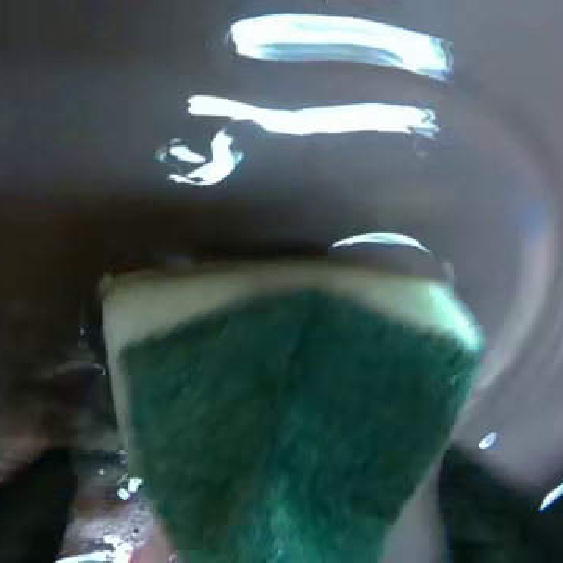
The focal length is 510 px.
How far must I translate sideways so my jaws align with the green-and-white sponge at (293, 407), in m? If it isn't there, say skip.
Around 0.007 m right.

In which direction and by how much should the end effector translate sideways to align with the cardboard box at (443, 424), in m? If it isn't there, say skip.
skip

